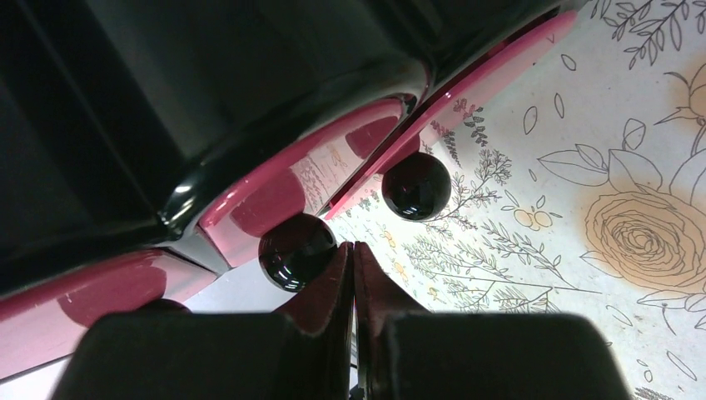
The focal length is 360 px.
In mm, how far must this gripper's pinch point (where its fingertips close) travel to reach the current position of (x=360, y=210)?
180

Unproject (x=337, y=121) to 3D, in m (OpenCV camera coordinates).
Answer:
(-0.003, -0.014, 0.063)

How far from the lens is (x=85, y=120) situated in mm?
61

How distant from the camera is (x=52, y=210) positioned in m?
0.056

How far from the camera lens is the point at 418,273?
0.295m

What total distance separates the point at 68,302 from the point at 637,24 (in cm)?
14.9

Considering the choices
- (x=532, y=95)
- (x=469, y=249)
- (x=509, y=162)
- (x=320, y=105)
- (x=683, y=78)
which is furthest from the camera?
(x=469, y=249)

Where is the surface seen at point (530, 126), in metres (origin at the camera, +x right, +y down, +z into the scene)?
(0.067, -0.030, 0.137)

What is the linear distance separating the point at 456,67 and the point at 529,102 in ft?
0.239

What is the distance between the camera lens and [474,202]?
18.9cm

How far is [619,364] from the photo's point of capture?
163 millimetres

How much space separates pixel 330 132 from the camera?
6.6 cm

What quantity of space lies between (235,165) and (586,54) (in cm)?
11.0

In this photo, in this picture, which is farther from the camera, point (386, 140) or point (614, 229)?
point (614, 229)

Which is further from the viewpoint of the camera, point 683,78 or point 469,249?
point 469,249

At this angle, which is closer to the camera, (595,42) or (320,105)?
(320,105)

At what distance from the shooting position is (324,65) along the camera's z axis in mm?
58

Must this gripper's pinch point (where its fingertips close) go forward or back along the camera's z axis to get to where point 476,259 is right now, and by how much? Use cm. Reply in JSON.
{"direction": "forward", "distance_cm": 6.6}

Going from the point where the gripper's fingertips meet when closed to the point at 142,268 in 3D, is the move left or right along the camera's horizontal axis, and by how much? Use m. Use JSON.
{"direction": "left", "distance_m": 0.046}

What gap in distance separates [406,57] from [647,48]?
0.078 meters

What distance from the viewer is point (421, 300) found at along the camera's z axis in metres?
0.319

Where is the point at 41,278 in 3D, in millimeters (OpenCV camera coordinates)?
(-50, 12, 56)

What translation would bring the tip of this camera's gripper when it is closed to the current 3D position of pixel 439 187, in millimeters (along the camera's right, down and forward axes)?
(36, -25, 2)

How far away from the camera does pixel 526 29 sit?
0.258 ft

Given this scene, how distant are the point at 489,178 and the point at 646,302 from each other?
7.7 cm

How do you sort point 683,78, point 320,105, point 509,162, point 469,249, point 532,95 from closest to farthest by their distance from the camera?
point 320,105, point 683,78, point 532,95, point 509,162, point 469,249

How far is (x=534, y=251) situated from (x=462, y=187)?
4.7 centimetres
